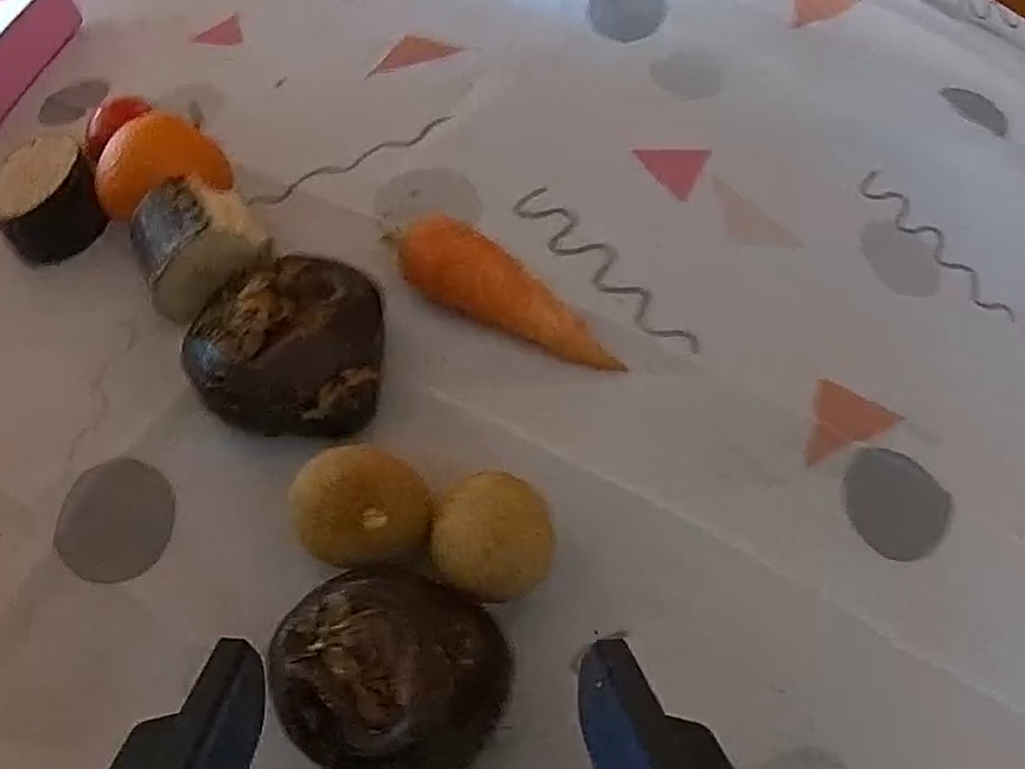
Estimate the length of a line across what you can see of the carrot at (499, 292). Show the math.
Actual size ~ 6.7 cm
Endpoints: (395, 230), (626, 369)
Size in pixels = sqrt((626 - 395)**2 + (369 - 230)**2) = 270 px
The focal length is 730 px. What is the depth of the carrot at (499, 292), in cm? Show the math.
Distance = focal length * actual size / size in pixels = 730 * 6.7 / 270 = 18.1 cm
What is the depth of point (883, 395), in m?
0.163
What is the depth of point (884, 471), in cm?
15.4
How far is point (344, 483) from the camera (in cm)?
14.0
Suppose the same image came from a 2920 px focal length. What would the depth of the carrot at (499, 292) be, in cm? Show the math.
Distance = focal length * actual size / size in pixels = 2920 * 6.7 / 270 = 72.5 cm
